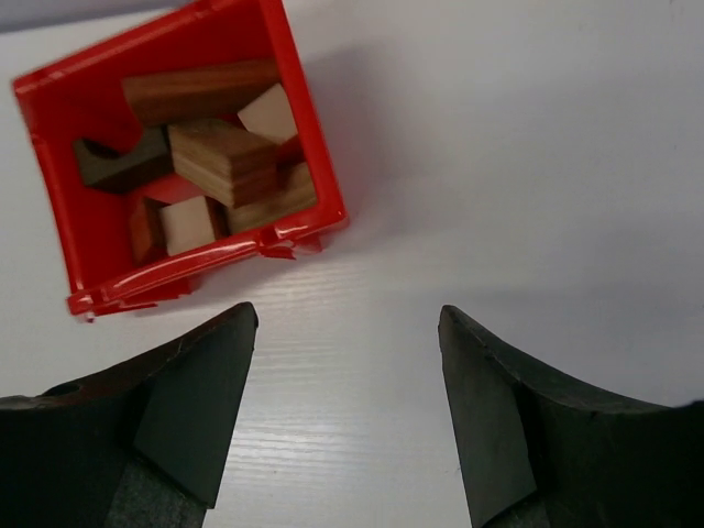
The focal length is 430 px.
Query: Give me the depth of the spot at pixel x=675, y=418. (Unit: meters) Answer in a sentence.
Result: The estimated depth of the spot at pixel x=675, y=418 from the camera is 0.041 meters.
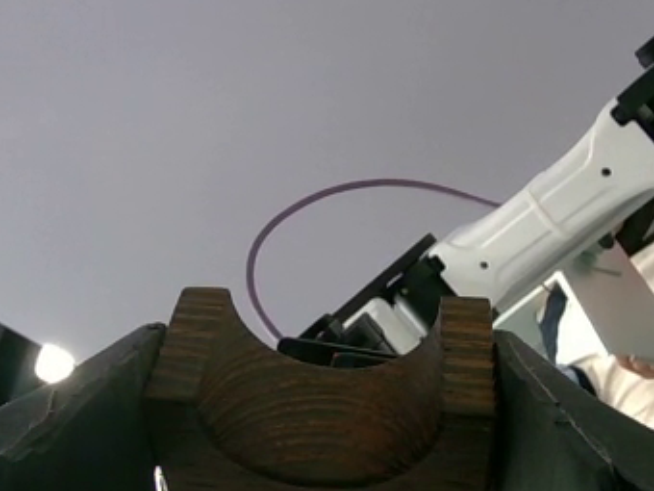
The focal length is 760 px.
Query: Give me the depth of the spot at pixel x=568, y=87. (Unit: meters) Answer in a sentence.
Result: The estimated depth of the spot at pixel x=568, y=87 from the camera is 0.800 meters.
